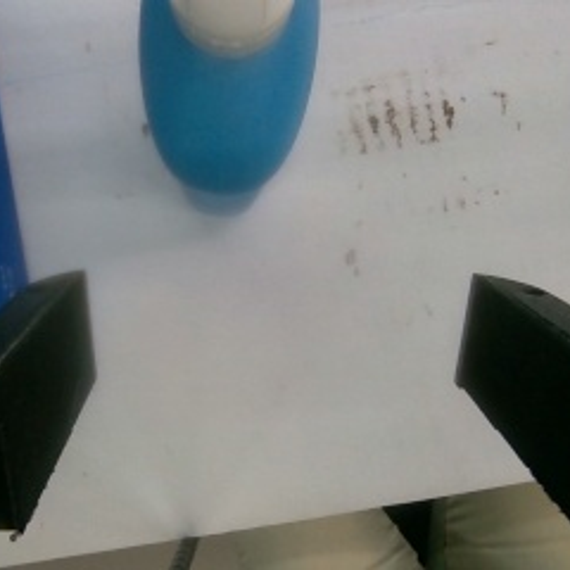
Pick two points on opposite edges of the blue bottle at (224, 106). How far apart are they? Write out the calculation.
Real size ~ 4.7 cm
Opposite edges: (146, 106), (305, 106)
Size in the image = 305 - 146 = 159 px
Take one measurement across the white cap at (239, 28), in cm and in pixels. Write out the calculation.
Real size ~ 2.4 cm
Opposite edges: (184, 28), (281, 28)
Size in the image = 281 - 184 = 97 px
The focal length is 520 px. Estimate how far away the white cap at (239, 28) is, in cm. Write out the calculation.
Depth = focal length * real size / size in the image = 520 * 2.4 / 97 = 12.9 cm
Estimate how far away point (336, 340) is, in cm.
31.9
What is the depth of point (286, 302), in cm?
31.7
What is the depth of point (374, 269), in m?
0.316
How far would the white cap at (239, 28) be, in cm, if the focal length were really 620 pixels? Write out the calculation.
Depth = focal length * real size / size in the image = 620 * 2.4 / 97 = 15.3 cm
